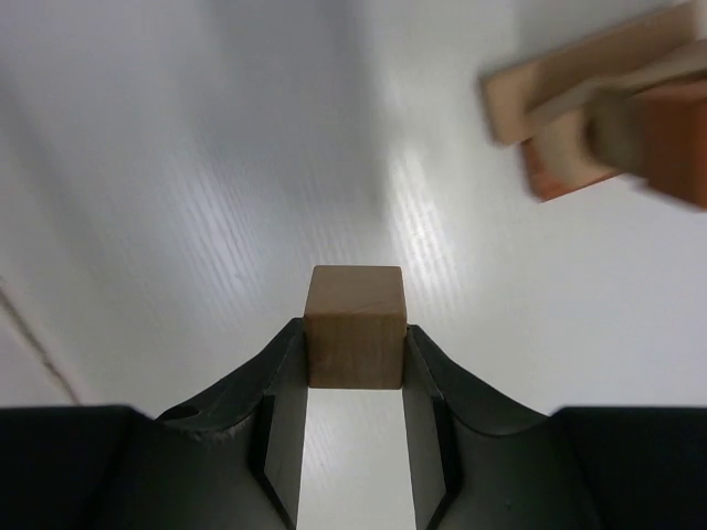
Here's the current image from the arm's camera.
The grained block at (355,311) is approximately 1 in in width.
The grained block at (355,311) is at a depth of 5 in.
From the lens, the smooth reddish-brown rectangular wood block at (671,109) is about 4 in away.
